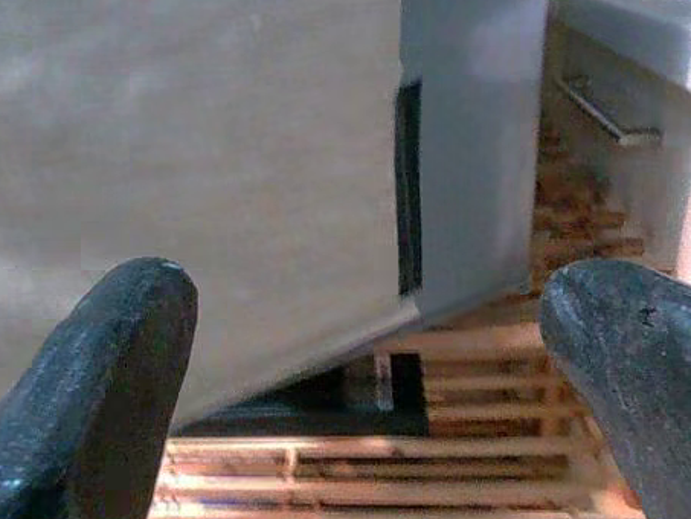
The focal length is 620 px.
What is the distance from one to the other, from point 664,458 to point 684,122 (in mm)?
369

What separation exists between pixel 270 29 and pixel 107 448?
22.2 cm

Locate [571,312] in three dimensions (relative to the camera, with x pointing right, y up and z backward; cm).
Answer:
(3.4, -0.8, -9.4)

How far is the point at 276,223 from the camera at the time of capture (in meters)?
0.297

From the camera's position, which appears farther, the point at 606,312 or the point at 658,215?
the point at 658,215

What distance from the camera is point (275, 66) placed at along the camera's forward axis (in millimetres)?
262

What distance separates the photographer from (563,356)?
3.86 inches

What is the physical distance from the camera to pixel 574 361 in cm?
9.5

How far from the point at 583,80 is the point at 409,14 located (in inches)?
13.09

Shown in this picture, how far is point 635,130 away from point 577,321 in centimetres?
40.1

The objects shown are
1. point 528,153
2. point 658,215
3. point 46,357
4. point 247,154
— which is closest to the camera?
point 46,357

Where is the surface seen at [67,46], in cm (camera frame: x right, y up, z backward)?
(-10.4, 7.9, -22.4)

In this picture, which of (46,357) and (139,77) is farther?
(139,77)

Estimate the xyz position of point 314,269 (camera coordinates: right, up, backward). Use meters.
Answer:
(-0.016, -0.005, -0.319)

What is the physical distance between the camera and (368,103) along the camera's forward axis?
290mm

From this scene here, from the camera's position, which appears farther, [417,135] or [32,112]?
[417,135]

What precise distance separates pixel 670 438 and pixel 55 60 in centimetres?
23.0

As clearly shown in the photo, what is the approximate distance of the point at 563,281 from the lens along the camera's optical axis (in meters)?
0.097

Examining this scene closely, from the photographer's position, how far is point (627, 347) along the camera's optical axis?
8.1 centimetres

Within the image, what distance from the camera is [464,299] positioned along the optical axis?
1.228 feet

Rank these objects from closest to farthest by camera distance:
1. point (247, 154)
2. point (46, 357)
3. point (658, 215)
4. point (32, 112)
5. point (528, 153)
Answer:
point (46, 357)
point (32, 112)
point (247, 154)
point (528, 153)
point (658, 215)

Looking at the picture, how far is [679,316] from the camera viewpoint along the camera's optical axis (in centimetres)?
7.3

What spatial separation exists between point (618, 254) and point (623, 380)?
41.8cm
